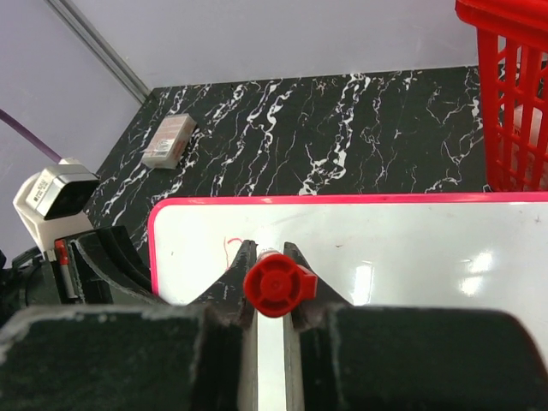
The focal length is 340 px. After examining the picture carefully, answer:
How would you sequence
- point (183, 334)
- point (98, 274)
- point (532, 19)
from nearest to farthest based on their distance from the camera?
point (183, 334) < point (532, 19) < point (98, 274)

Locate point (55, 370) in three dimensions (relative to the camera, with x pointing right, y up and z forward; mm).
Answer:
(-20, -15, 30)

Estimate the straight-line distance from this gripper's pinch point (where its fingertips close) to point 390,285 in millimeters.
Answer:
108

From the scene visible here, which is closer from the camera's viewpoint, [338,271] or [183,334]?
[183,334]

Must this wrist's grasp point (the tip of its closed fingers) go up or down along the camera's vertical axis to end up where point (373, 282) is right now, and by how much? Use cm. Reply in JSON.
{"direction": "down", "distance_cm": 2.9}

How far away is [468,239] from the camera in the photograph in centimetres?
19.9

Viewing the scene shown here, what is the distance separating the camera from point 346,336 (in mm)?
38

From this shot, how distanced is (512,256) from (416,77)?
399 mm

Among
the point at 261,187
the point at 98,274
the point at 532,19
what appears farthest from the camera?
the point at 261,187

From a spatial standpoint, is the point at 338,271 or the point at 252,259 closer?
the point at 252,259

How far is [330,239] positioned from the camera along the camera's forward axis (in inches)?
9.16

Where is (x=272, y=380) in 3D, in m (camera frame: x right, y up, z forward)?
(-0.004, -0.132, 0.256)

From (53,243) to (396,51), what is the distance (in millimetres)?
513

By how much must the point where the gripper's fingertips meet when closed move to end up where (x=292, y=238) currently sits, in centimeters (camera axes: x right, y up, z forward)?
(1.3, -0.2, 9.4)

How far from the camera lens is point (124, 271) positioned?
299 mm

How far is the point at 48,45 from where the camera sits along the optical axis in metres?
0.636

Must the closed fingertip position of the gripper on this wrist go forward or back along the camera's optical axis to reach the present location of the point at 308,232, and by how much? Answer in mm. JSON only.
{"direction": "forward", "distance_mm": 89}

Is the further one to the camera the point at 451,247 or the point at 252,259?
the point at 451,247

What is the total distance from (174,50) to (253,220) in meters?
0.567

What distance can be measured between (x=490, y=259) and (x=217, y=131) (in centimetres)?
52.1

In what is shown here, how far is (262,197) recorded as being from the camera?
25.0cm

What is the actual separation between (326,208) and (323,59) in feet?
1.394

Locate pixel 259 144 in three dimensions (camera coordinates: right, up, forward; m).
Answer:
(-0.031, 0.109, 0.564)

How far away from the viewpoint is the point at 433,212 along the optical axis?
20.5 cm

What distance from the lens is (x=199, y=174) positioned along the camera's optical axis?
0.581 m

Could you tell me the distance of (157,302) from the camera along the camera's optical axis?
0.276 metres

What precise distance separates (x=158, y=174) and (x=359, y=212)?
491mm
